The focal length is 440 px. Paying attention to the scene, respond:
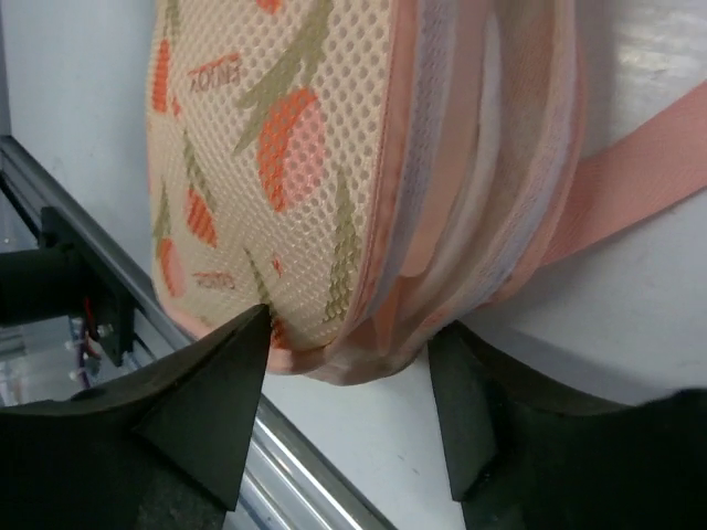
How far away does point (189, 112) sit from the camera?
15.3 cm

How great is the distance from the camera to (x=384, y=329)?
0.419 feet

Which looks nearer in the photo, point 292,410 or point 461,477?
point 461,477

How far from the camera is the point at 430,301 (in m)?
0.121

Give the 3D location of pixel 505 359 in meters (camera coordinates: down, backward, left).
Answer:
(0.021, -0.095, -0.031)

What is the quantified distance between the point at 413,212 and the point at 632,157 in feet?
0.188

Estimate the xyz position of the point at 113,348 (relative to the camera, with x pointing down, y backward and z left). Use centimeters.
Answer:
(7.0, -35.3, 20.4)

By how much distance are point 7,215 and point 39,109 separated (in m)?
0.229

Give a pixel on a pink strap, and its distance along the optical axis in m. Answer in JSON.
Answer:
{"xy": [646, 166], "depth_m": 0.106}

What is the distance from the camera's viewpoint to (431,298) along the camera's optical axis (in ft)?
0.394

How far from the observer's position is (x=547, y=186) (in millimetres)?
105

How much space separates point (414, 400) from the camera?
0.167 meters

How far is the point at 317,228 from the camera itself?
0.383ft

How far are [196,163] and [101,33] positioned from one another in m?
0.241

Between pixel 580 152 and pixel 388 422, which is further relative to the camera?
pixel 388 422

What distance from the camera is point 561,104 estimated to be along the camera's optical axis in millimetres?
102

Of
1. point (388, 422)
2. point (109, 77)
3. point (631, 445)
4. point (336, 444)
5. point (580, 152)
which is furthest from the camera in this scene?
point (109, 77)

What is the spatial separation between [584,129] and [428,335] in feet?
0.230
